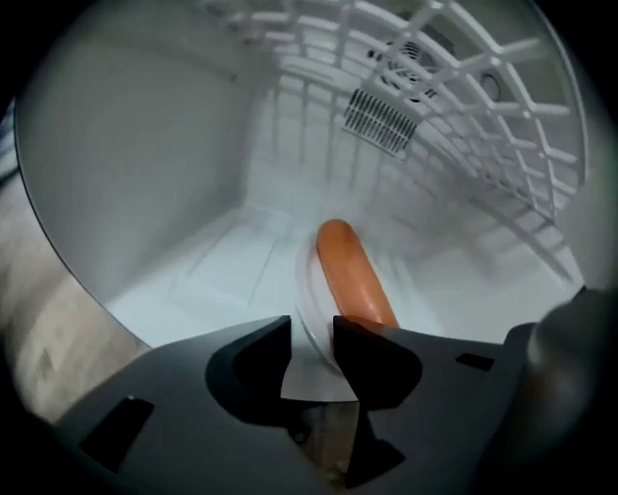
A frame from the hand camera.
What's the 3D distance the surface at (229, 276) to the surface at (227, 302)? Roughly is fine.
24 millimeters

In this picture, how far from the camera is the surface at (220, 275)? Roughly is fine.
113 millimeters

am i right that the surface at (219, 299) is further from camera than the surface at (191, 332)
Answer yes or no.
Yes

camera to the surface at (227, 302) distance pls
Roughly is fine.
100 millimeters

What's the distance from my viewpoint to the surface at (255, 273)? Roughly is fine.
127 millimeters

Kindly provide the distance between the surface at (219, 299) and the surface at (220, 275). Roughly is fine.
22 millimeters

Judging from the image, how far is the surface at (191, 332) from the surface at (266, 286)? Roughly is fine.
68 millimeters

